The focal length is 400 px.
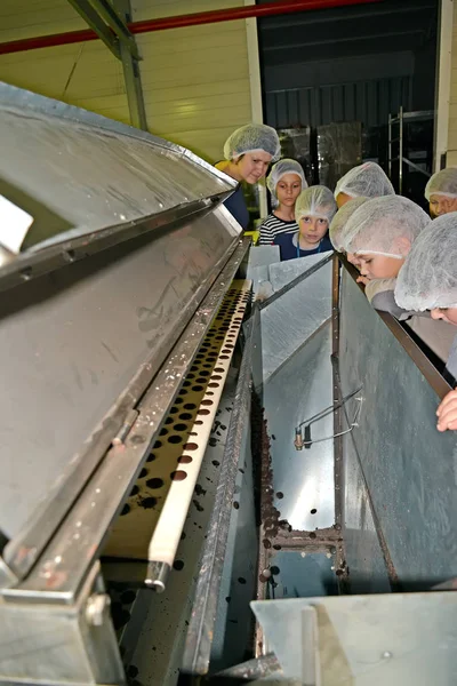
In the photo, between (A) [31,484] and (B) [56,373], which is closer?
(A) [31,484]

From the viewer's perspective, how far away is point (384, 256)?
4.97 feet

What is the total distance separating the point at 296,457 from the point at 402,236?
126cm

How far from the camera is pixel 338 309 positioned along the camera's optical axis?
2340mm

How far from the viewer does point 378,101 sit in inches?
206

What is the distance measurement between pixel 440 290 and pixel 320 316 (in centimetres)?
149

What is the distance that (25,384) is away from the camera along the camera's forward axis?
0.52 meters

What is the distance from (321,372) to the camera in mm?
2398

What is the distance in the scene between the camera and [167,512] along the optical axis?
2.28ft

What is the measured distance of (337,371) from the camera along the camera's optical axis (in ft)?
7.31

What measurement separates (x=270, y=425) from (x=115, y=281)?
170 centimetres

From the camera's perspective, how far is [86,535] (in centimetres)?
41

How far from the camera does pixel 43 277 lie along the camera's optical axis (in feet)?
2.12

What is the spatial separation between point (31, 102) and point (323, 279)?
186 centimetres

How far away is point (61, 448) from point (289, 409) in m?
1.93

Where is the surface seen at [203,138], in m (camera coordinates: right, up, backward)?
(-0.29, 2.42, -4.76)

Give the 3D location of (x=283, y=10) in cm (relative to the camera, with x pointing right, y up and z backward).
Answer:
(48, 286, -346)

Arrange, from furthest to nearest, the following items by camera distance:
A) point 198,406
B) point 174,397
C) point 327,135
point 327,135 > point 198,406 > point 174,397

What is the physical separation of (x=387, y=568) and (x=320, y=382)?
122 cm

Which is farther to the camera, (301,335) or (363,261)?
(301,335)

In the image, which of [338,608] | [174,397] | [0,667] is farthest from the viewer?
[174,397]

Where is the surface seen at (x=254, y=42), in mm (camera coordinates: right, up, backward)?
(277, 3234, -4332)

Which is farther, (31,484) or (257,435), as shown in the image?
(257,435)
